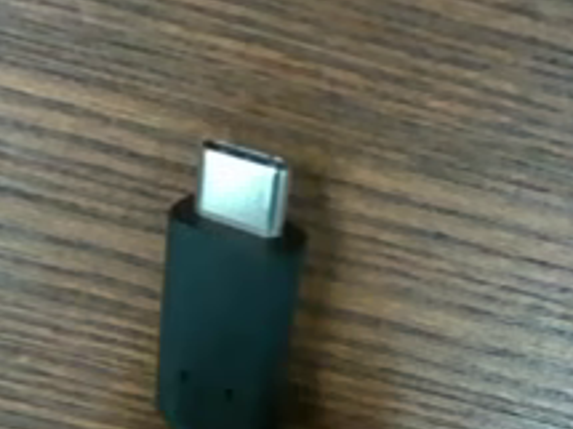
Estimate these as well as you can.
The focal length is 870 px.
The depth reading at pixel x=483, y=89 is 75 millimeters.
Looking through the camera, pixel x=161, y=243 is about 81 millimeters away.
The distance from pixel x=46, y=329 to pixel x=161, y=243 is 15 millimeters.
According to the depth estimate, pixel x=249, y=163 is 76 millimeters from the camera.
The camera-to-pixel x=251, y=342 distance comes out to 82 millimeters.
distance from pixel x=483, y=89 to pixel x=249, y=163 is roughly 21 millimeters
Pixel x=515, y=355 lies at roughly 87 millimeters from the camera.
